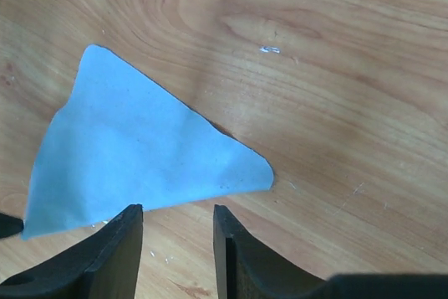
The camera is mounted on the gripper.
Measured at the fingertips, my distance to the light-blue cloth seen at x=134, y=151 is 7.9 cm.
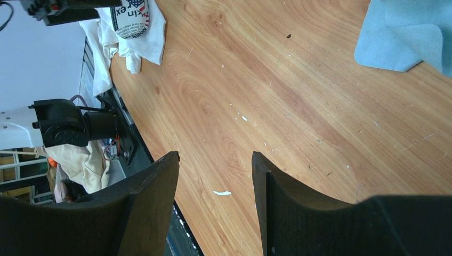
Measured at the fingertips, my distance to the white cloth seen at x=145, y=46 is 29.5 cm.
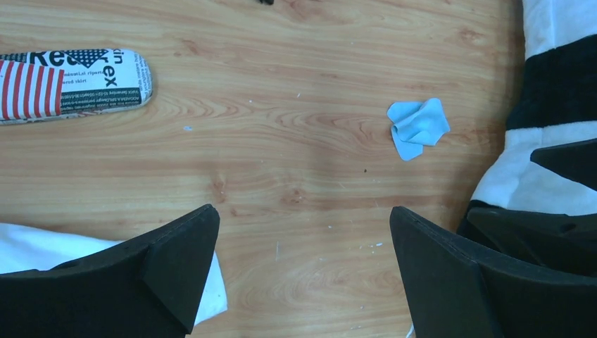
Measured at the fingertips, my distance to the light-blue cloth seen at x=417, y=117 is 33.5 cm.
